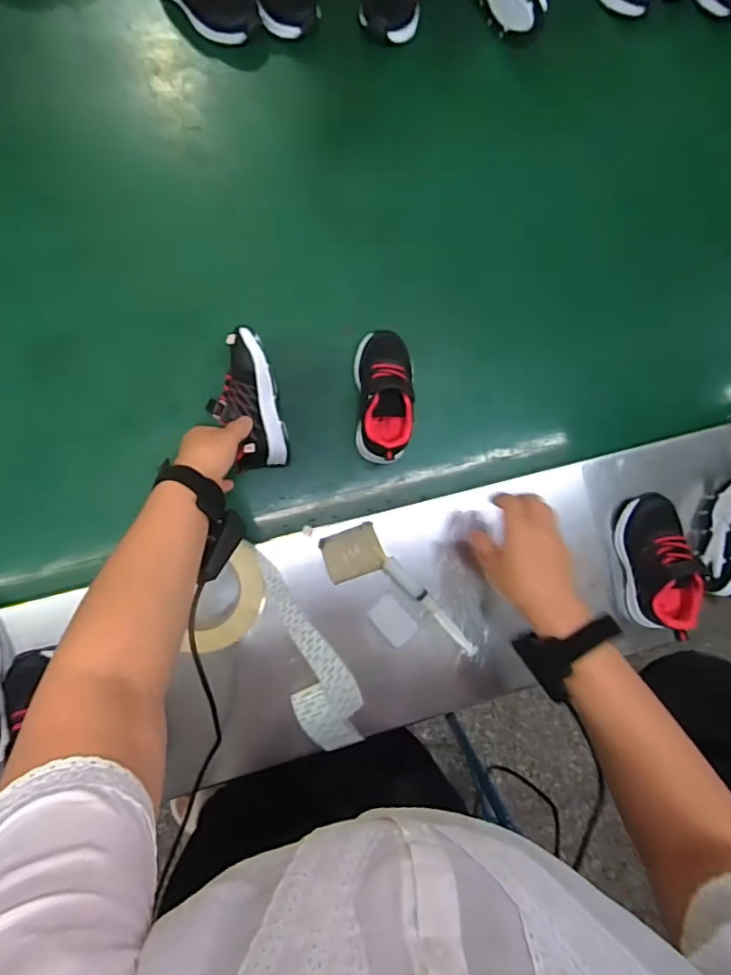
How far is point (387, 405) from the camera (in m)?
0.599
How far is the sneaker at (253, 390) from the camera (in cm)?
61.6
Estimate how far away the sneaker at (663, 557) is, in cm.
63.3
